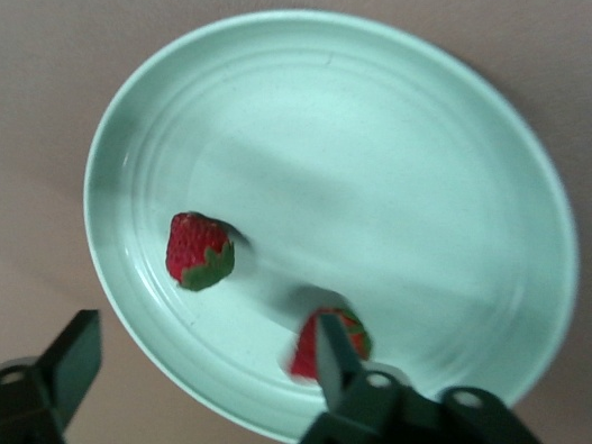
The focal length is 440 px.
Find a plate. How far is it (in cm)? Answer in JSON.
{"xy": [412, 128], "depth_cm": 16.2}
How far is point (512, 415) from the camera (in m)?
0.096
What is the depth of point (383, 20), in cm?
15.9
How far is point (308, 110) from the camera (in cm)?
17.5
